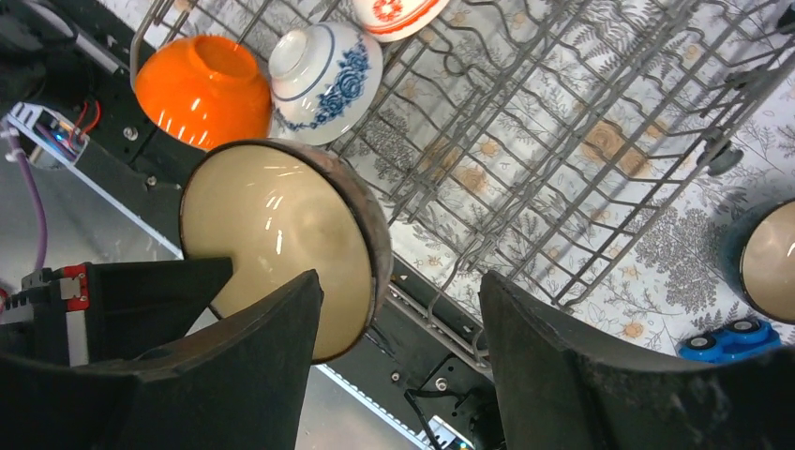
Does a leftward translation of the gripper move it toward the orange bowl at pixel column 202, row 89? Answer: Yep
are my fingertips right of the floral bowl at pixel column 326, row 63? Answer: Yep
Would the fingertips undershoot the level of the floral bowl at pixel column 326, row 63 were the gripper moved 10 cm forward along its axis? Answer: Yep
